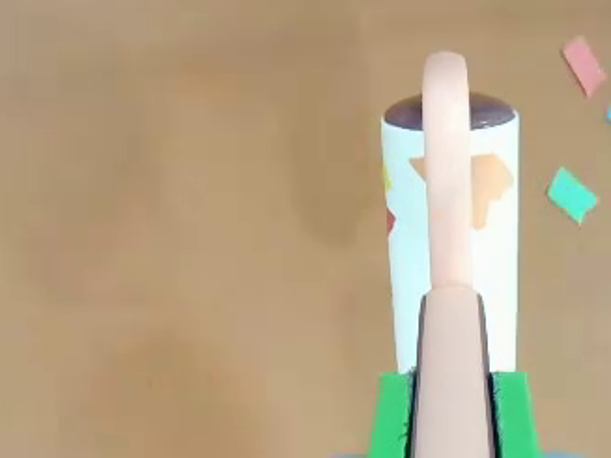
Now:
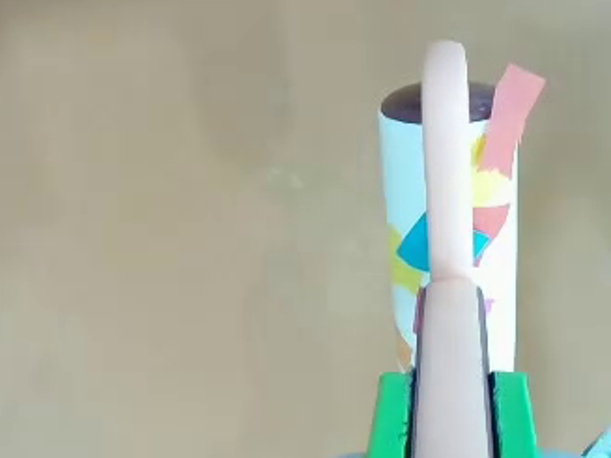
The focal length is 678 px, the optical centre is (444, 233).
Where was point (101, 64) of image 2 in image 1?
[604, 57]
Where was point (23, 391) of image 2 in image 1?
[532, 294]
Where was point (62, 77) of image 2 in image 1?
[580, 62]
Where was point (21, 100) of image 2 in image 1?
[555, 74]
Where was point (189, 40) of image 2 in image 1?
out of view
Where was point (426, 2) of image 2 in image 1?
out of view
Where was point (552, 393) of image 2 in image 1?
out of view
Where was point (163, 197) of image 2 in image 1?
out of view
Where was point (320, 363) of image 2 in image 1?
out of view
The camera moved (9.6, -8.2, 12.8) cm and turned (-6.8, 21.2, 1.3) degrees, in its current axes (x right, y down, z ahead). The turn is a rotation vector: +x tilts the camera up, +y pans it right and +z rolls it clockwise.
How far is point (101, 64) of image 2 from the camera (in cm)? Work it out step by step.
Match in image 1: (604, 57)
Lens distortion: too large to triangulate
Estimated depth ≈ 26.1 cm
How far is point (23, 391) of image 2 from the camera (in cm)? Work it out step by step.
Match in image 1: (532, 294)
Lens distortion: too large to triangulate
Estimated depth ≈ 25.9 cm
